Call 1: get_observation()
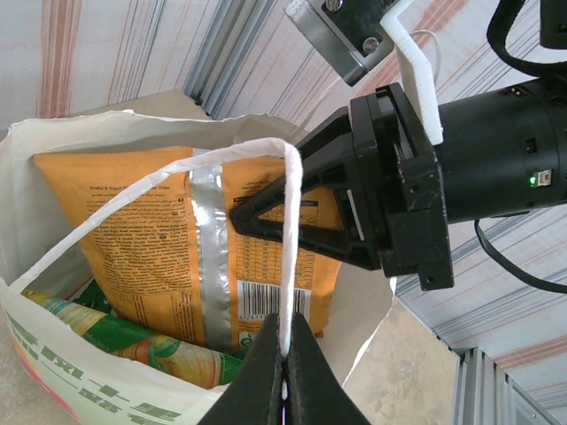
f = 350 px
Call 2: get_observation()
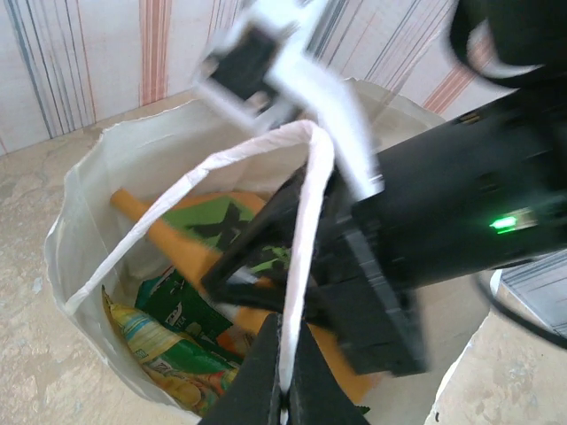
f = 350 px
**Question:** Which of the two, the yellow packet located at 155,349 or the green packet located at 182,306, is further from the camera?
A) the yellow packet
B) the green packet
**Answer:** B

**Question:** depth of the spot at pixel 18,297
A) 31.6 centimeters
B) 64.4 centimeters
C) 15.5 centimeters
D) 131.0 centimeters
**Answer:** A

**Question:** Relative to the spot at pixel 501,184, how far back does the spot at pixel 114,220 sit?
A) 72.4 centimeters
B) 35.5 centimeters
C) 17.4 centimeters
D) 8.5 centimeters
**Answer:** D

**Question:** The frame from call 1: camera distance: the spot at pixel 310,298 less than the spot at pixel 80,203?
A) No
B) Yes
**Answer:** A

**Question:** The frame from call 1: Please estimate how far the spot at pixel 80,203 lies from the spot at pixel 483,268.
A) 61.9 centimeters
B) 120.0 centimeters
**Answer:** A

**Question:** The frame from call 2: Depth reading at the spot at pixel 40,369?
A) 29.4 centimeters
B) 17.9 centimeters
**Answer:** A

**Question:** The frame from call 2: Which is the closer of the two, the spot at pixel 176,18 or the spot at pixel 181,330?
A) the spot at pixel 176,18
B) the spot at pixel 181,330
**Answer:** B

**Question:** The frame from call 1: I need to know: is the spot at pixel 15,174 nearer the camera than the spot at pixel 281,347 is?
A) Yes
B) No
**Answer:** B

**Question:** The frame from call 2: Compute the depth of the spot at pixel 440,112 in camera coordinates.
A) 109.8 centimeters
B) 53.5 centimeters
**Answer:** B

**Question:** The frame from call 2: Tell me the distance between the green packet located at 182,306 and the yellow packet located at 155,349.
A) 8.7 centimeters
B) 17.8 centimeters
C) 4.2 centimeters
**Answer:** A

